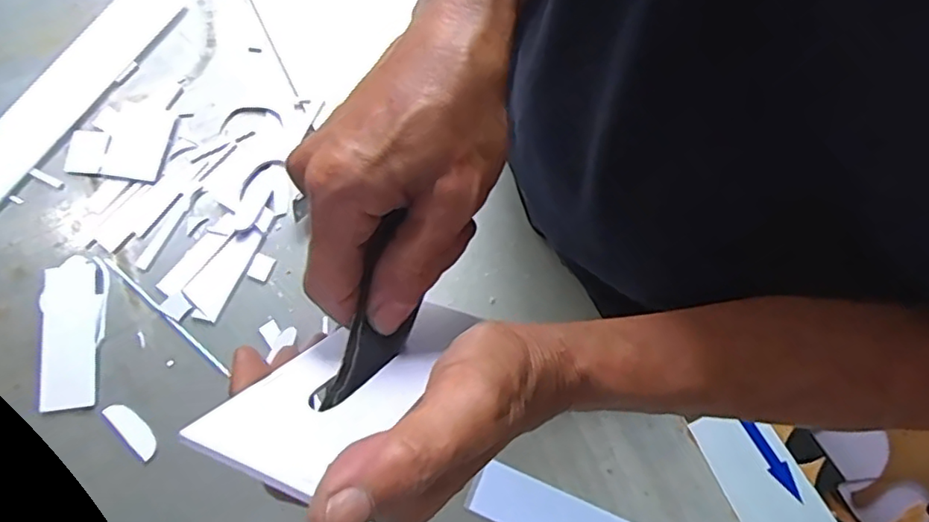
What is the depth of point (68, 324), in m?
0.46
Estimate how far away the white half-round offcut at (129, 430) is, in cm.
44.5
